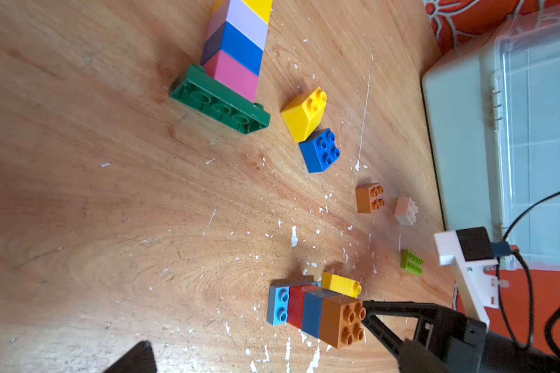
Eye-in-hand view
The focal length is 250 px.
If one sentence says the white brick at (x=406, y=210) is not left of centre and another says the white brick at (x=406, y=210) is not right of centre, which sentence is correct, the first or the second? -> The first.
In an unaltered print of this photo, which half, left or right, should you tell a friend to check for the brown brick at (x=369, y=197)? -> Right.
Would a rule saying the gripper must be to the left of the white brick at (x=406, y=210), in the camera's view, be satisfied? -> Yes.
